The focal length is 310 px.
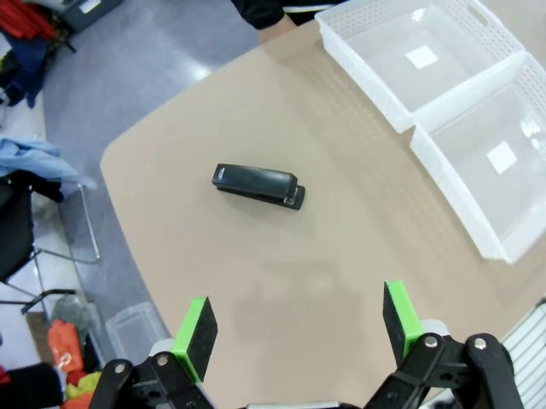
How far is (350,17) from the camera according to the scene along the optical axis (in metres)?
0.41

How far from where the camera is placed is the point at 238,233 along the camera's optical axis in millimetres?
414

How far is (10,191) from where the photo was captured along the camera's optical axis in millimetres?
1143

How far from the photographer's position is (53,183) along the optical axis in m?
1.38

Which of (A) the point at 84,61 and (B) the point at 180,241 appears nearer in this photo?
(B) the point at 180,241

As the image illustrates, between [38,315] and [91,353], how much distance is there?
46.0 cm

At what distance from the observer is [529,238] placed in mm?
286

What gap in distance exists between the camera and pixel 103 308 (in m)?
1.39

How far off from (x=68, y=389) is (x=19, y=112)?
7.250 feet

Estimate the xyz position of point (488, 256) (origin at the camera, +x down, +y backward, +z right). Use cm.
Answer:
(6.1, -33.7, 28.3)

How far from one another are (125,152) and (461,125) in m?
0.54

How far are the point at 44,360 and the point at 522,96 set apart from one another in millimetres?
2059

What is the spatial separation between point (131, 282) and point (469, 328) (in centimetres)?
144.7

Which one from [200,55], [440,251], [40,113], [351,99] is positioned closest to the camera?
[440,251]

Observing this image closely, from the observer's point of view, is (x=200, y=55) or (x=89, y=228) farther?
(x=200, y=55)

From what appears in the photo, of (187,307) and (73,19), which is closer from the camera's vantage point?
(187,307)

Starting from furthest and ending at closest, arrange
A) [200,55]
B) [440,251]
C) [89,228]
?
[200,55], [89,228], [440,251]

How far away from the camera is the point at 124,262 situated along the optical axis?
4.680 feet

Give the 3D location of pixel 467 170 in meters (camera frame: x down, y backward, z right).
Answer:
(-0.056, -0.382, 0.276)

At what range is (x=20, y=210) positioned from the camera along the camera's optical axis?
111.0 centimetres

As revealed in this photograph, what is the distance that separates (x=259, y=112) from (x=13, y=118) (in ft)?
8.87

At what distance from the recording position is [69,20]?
183.7 centimetres

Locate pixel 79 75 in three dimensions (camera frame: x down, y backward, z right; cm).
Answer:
(-100.4, -183.9, -144.7)
